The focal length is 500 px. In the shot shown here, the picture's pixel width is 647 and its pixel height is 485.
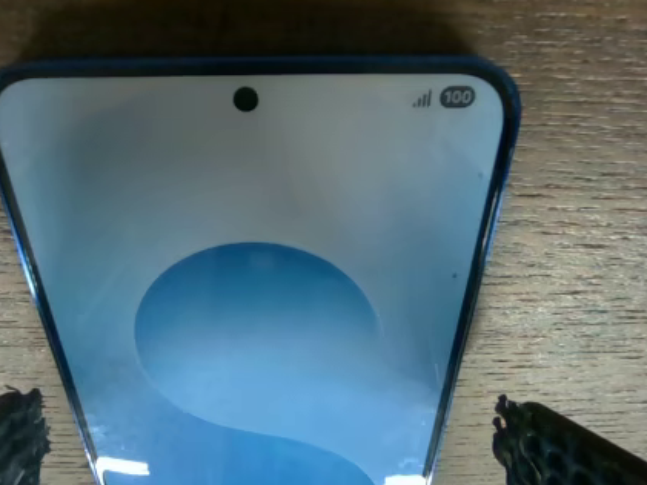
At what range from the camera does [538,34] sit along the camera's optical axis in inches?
2.96

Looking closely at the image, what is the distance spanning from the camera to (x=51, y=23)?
0.068 metres

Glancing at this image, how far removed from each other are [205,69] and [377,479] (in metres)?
0.098

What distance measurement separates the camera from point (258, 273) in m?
0.085

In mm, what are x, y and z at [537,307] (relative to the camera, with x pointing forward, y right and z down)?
(102, 42, 13)

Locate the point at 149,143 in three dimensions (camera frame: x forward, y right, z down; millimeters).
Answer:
(72, -26, -15)

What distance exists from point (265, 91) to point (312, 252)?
2.8 centimetres

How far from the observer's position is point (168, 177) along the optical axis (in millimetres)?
75

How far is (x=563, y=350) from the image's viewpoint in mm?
109

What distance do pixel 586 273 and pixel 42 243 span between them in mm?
98

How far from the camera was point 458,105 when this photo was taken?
7.4cm

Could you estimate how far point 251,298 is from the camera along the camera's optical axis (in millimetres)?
88

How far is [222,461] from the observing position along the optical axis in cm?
11.0

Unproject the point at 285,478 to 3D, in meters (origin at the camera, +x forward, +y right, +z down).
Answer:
(0.114, -0.009, 0.055)

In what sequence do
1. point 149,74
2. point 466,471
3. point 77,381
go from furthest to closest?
point 466,471 > point 77,381 > point 149,74

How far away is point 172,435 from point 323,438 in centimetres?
3.3

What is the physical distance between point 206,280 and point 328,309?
2.2 centimetres

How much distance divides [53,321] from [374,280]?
0.059m

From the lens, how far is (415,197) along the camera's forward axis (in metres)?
0.081

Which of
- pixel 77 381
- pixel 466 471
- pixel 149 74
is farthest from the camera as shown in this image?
pixel 466 471

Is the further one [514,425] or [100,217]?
[514,425]

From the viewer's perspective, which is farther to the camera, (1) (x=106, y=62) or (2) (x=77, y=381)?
(2) (x=77, y=381)

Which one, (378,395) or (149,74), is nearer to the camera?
(149,74)
